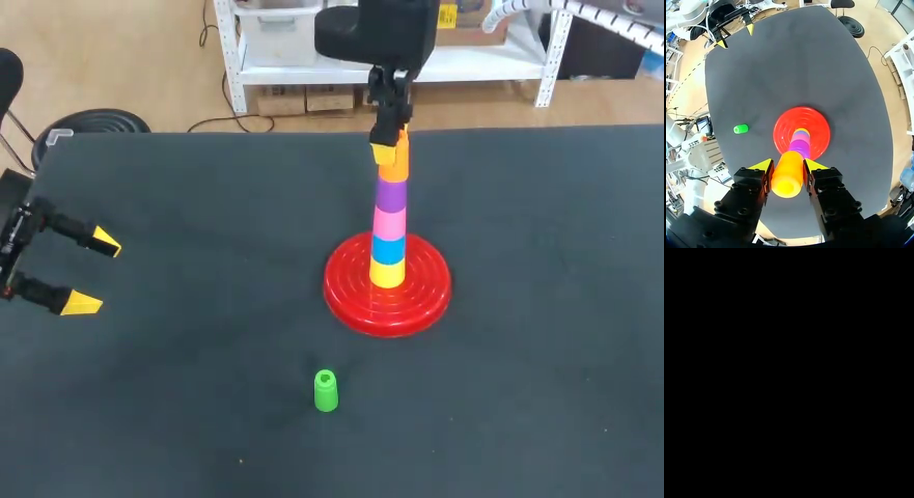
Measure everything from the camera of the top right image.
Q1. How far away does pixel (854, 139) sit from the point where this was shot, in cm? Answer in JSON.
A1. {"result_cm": 30.5}

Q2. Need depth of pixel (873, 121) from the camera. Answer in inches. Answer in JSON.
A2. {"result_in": 11.4}

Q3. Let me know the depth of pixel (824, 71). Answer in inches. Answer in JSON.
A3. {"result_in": 12.1}

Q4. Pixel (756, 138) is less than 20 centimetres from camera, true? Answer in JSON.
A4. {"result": false}

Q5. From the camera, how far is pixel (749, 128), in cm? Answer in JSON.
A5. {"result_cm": 35.8}

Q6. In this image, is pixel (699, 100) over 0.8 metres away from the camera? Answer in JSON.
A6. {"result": true}

